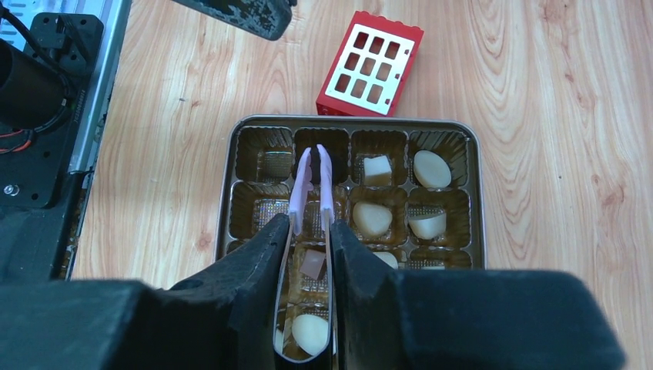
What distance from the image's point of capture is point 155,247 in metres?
0.289

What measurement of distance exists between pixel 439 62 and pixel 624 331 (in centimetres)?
26.6

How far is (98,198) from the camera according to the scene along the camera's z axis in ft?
0.990

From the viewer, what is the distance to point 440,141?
0.257m

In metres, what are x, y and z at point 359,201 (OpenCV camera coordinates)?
(0.030, 0.015, 0.271)

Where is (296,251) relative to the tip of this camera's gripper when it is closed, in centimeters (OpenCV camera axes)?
(-1.5, 3.5, 10.8)

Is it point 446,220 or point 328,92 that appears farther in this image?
point 328,92

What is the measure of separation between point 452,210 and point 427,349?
236 millimetres

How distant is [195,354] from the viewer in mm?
51

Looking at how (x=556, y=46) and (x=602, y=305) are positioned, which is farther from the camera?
(x=556, y=46)

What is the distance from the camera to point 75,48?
328mm

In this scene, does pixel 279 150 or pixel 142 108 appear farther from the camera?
pixel 142 108

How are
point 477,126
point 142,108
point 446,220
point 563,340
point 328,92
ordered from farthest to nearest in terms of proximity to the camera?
point 142,108 > point 477,126 > point 328,92 > point 446,220 > point 563,340

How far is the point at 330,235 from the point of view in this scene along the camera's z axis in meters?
0.122

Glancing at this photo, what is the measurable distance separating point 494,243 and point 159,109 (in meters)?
0.328

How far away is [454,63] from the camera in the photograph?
0.311 metres

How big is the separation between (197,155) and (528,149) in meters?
0.298

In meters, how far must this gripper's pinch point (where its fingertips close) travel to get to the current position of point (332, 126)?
0.117

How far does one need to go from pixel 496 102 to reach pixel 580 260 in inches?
5.91

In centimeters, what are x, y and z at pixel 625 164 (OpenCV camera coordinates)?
(26.0, -1.6, 28.2)

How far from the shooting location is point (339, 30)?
0.326m

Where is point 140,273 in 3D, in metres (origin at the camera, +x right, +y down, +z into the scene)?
(-0.159, 0.078, 0.285)

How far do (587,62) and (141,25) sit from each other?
17.29 inches

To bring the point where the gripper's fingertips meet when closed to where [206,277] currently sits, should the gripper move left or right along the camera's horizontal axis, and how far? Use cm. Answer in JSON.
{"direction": "left", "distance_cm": 2.3}

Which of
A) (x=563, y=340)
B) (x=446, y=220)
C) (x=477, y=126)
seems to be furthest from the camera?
(x=477, y=126)

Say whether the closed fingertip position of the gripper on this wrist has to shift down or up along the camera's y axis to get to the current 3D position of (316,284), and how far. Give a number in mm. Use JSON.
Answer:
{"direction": "down", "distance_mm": 60}

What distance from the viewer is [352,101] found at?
272 millimetres
